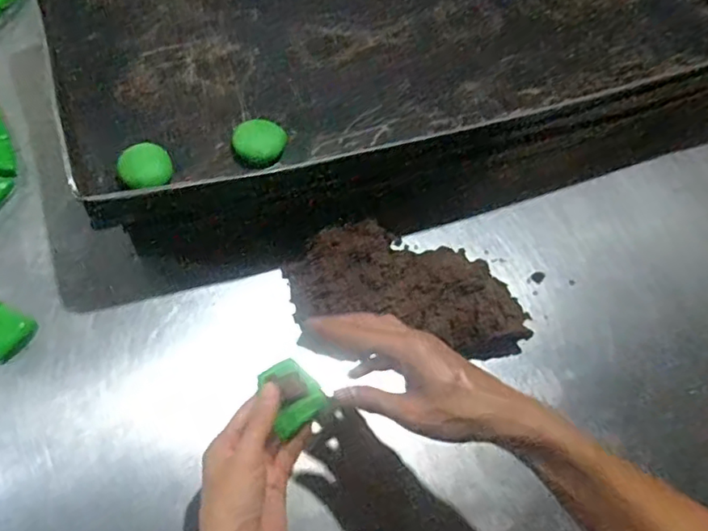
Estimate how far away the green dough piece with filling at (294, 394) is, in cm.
48.4
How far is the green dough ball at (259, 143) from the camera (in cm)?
61.4
